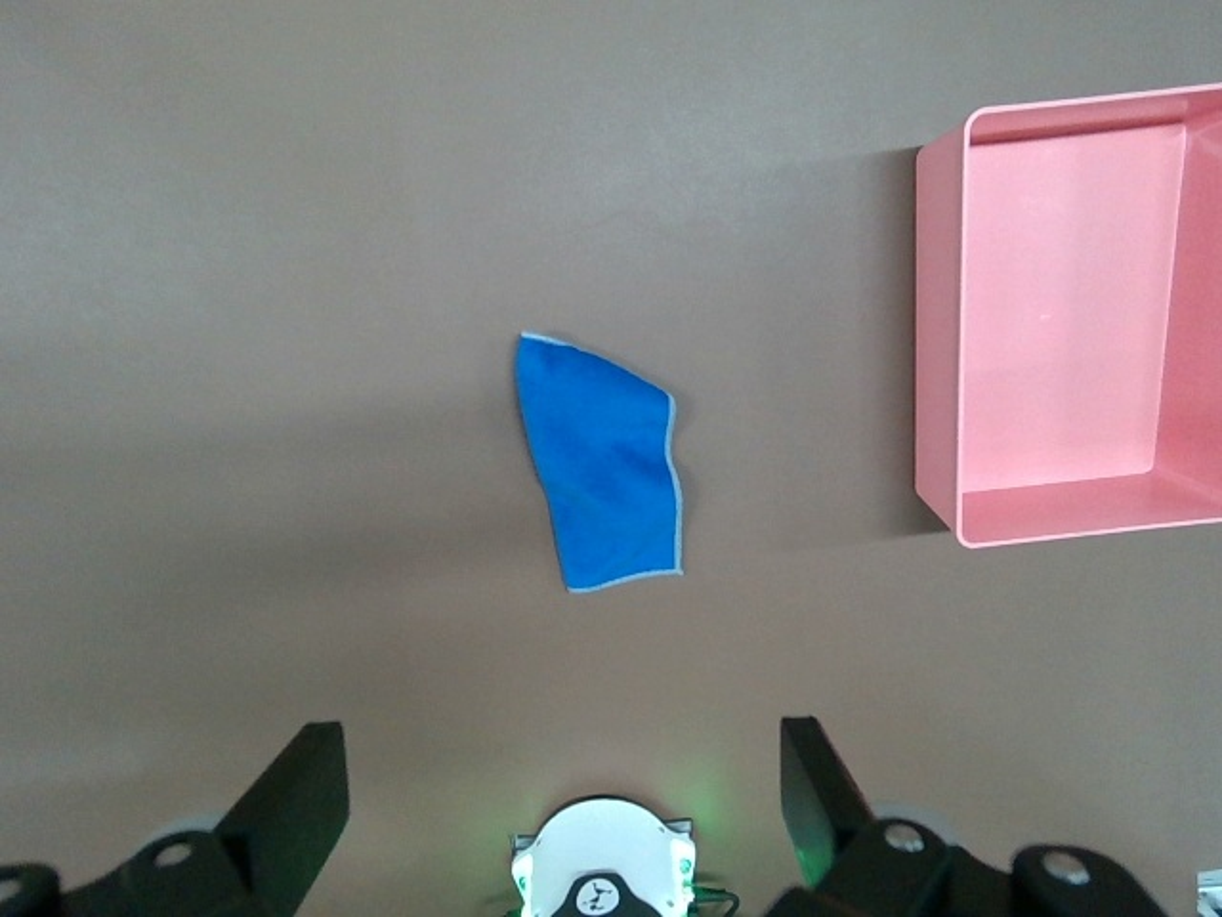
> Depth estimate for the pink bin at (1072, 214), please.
0.605 m or so.
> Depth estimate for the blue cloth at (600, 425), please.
0.629 m or so.
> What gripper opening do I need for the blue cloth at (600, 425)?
I'd estimate 0.118 m.
